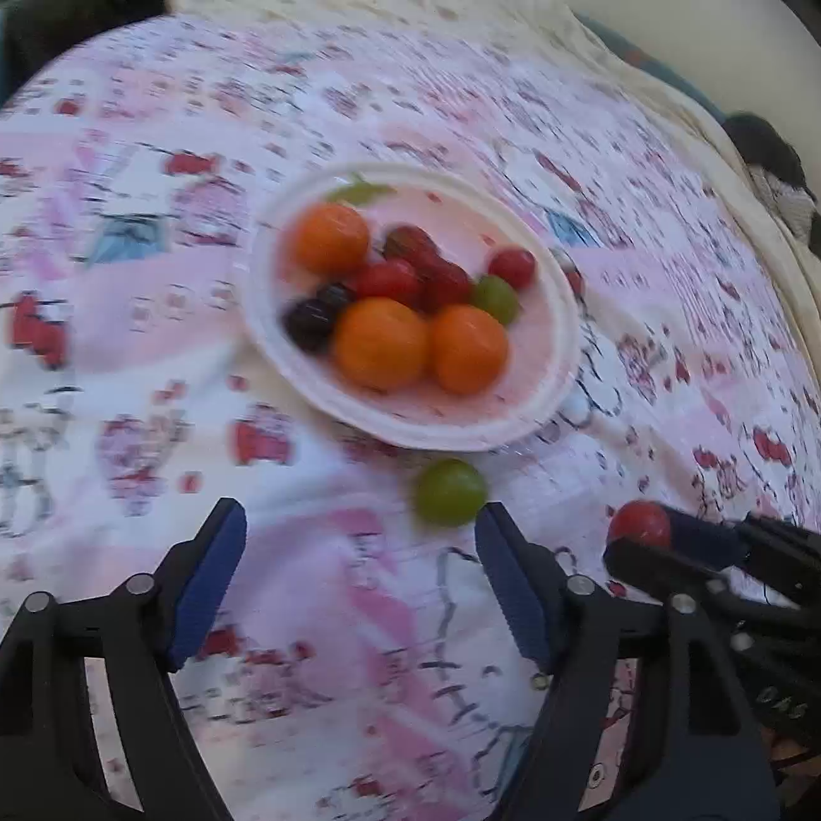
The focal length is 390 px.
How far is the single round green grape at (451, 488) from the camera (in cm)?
17.2
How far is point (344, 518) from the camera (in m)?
0.160
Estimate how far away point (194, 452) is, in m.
0.153
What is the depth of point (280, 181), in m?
0.223
